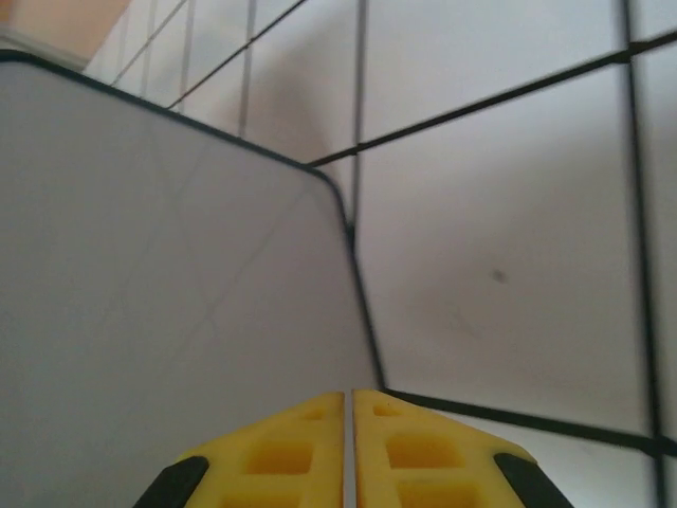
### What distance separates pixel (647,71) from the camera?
10.8cm.

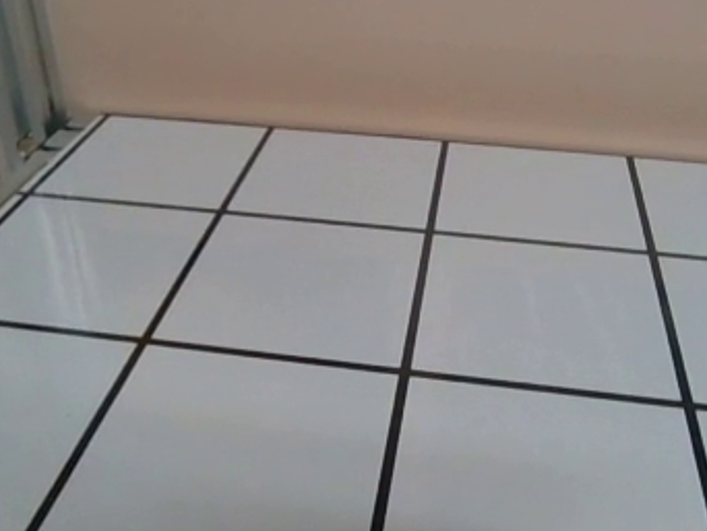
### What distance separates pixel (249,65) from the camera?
49.7cm.

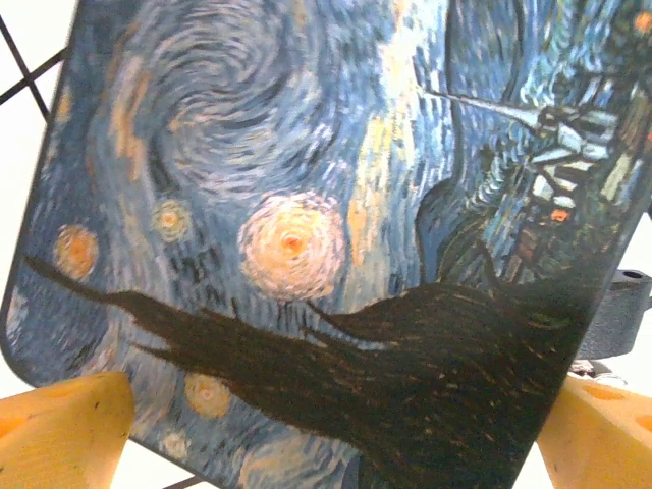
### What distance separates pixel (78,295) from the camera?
9.6cm.

